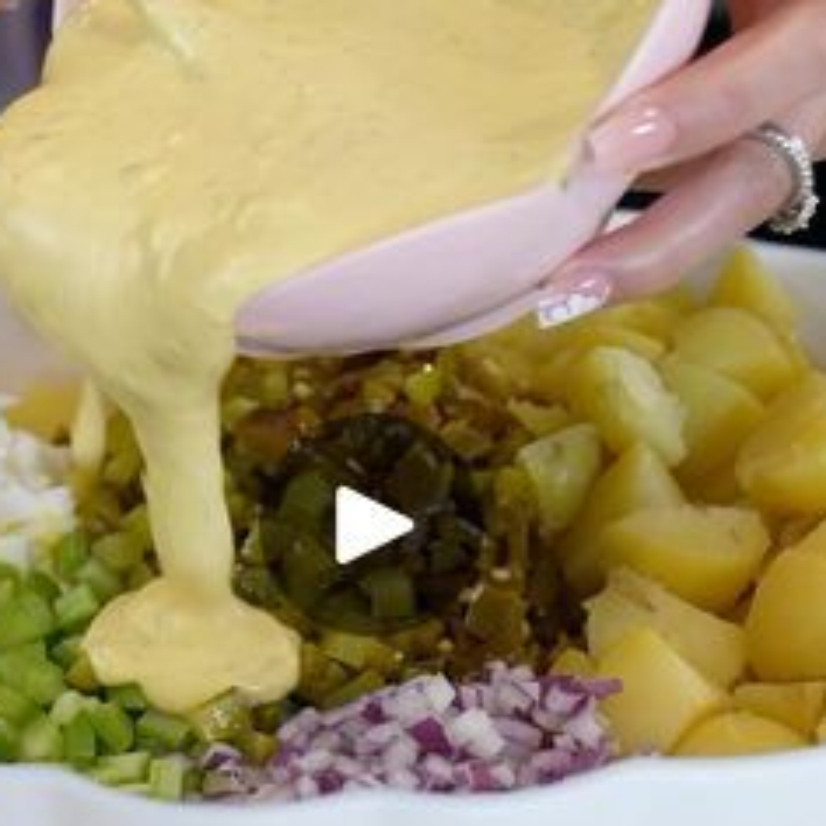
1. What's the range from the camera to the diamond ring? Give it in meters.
From where the picture was taken, the diamond ring is about 0.890 m away.
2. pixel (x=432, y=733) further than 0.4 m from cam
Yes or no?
yes
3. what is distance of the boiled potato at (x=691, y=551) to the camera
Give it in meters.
The boiled potato at (x=691, y=551) has a depth from the camera of 0.957 m.
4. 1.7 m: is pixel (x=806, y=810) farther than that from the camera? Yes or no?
no
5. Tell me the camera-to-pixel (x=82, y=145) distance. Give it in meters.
Along the camera's viewing axis, pixel (x=82, y=145) is 0.854 m out.
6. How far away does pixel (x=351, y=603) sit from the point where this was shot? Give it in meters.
Looking through the camera, pixel (x=351, y=603) is about 0.949 m away.
